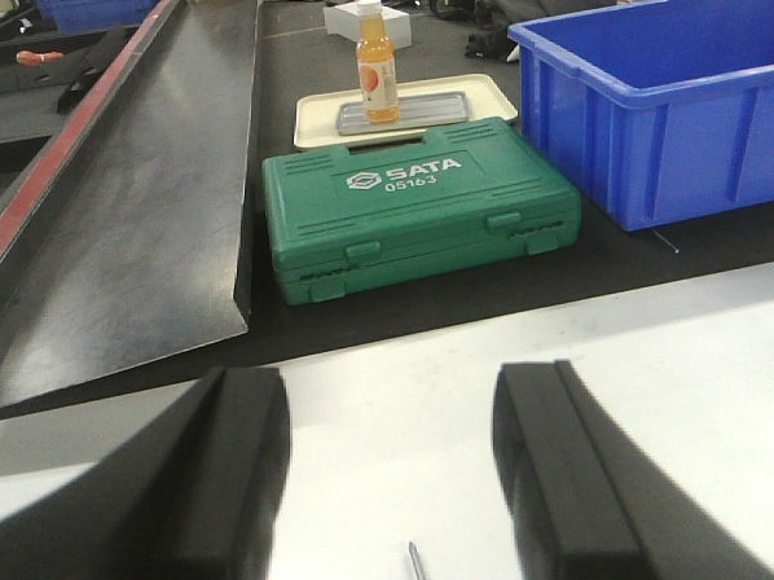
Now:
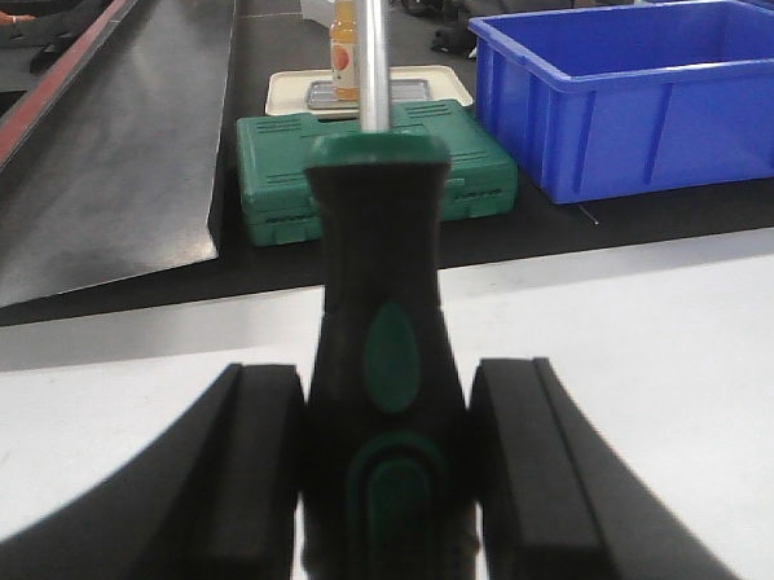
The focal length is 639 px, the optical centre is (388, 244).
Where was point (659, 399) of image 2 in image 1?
out of view
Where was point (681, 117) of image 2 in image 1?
[768, 122]
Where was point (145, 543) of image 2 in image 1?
on the gripper
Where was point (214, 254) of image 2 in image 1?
[243, 328]
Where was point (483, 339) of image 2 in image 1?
hidden
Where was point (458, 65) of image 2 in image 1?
[497, 72]
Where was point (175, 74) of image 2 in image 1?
[199, 108]
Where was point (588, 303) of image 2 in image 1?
[677, 352]
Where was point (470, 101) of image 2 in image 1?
[514, 114]
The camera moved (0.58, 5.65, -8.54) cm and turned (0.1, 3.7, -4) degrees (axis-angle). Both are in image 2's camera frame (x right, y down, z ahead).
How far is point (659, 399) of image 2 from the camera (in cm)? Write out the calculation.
Match in image 1: out of view, so can't triangulate
Depth by eye ≈ 59.5 cm
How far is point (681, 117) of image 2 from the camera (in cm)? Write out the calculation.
Match in image 1: (768, 122)
Lens distortion: small
With the camera's turn undone = (768, 122) rotated by (-0.1, -3.7, 4) degrees = (721, 152)
Parallax in x = 721 − 681 = 40 px
Pixels from centre = 721 − 388 = 333 px
Depth = (focal length × move right − pixels from centre × move ahead) / parallax = (639 × 0.58 − 333 × (-8.54)) / 40 = (370.62 − (-2843.82)) / 40 = 3214.44 / 40 = 80.4 cm
